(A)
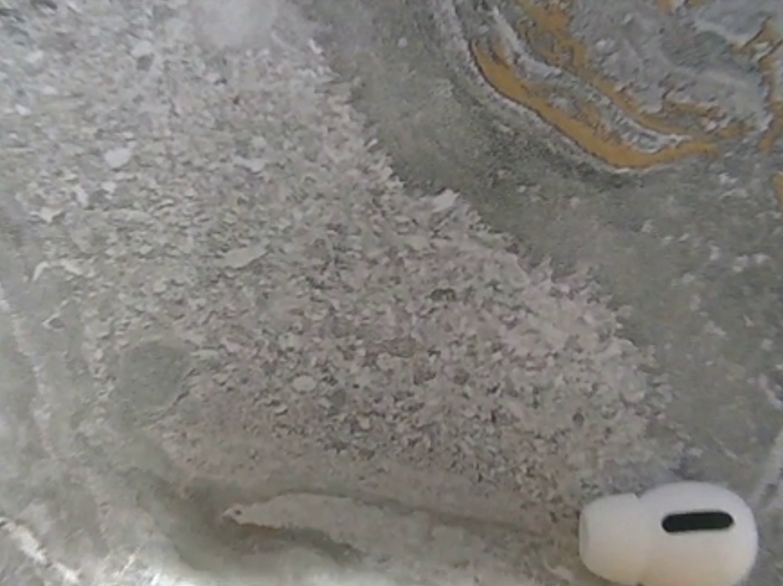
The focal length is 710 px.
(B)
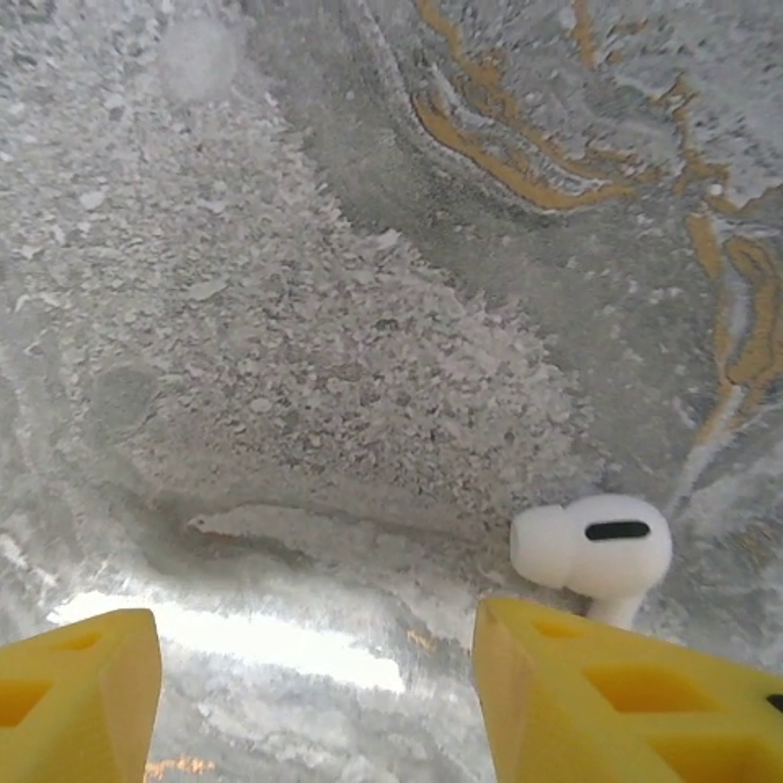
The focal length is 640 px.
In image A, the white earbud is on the right.
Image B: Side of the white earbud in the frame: right.
